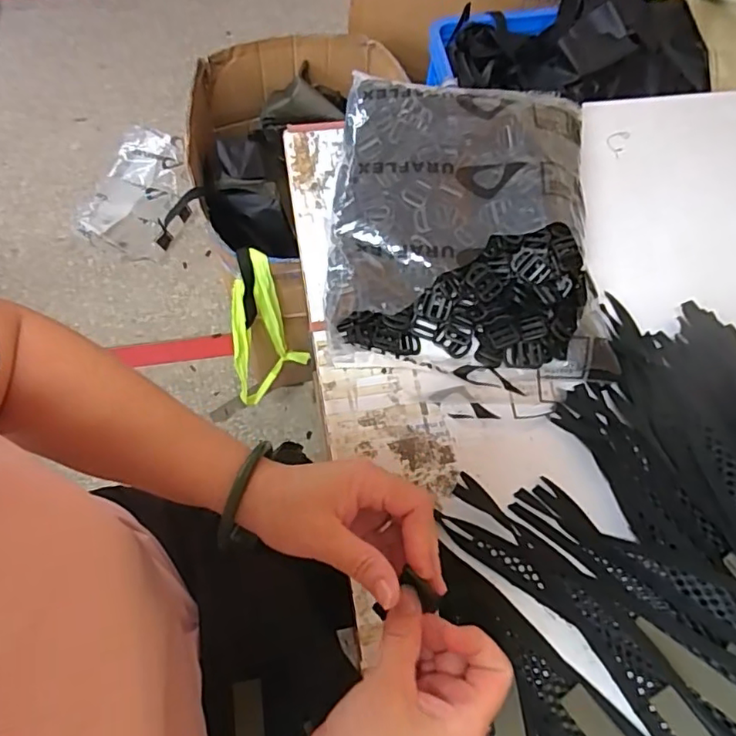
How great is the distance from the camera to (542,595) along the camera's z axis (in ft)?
1.505

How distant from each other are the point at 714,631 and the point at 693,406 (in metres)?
0.184

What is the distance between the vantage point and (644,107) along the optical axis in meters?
0.704

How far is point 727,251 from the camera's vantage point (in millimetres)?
622

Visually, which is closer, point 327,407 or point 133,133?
point 327,407

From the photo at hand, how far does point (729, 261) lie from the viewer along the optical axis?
2.017 ft

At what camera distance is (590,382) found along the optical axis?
52.5 cm

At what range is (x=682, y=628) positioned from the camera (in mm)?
427

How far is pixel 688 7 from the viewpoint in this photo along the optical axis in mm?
1001

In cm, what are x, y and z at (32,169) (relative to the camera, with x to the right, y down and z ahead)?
(-89.1, -52.8, 149.1)

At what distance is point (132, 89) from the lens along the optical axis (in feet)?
5.187

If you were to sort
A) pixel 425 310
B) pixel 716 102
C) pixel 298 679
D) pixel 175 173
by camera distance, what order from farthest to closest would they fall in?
1. pixel 175 173
2. pixel 716 102
3. pixel 425 310
4. pixel 298 679

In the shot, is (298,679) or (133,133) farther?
(133,133)

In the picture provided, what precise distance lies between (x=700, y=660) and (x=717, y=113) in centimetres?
64.5

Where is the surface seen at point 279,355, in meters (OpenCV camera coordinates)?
(-0.170, -0.025, 1.082)

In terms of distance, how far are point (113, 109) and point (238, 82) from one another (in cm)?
66.6

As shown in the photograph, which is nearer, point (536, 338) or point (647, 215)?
point (536, 338)

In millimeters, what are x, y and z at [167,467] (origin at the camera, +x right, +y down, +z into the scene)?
(-124, 61, 347)

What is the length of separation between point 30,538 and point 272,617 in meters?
0.239

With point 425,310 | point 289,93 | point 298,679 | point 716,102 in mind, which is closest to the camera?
point 298,679

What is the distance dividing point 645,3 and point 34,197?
1.435m

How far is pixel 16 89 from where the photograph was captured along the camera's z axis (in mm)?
1550

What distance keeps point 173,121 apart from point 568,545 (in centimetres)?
151.3
